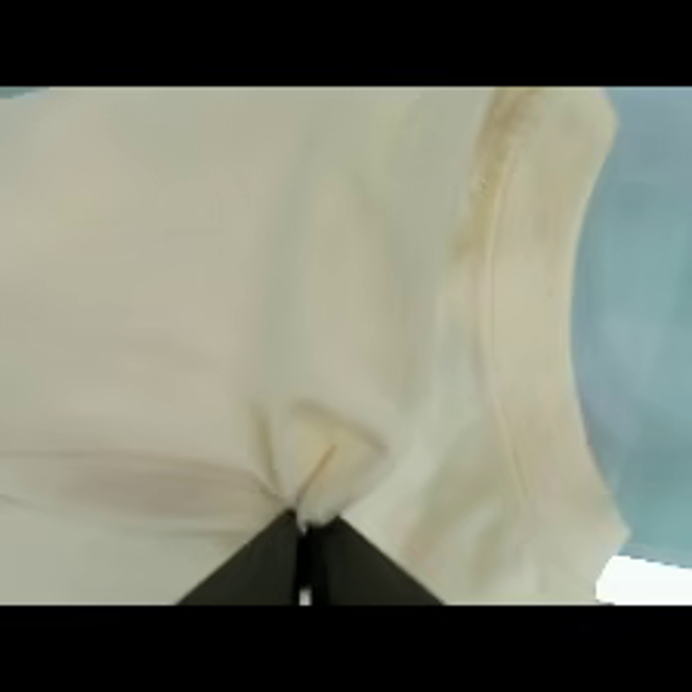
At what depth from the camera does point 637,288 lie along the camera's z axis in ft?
0.741

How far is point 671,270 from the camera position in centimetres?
22.1

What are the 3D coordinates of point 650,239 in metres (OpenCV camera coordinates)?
(0.108, -0.045, 0.219)

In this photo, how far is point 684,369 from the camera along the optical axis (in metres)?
0.232

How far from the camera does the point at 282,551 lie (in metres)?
0.158

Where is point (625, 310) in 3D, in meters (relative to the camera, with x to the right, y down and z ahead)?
(0.105, -0.024, 0.229)

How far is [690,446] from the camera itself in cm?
24.2

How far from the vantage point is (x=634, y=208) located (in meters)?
0.216

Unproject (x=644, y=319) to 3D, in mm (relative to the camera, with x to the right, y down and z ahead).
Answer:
(111, -21, 229)

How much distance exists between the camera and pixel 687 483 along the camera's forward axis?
24.8cm

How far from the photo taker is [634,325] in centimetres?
23.1

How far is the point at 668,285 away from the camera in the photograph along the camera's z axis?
22.3 cm

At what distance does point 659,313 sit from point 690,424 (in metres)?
0.041

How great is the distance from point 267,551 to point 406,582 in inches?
1.29

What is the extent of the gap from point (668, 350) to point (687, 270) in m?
0.027
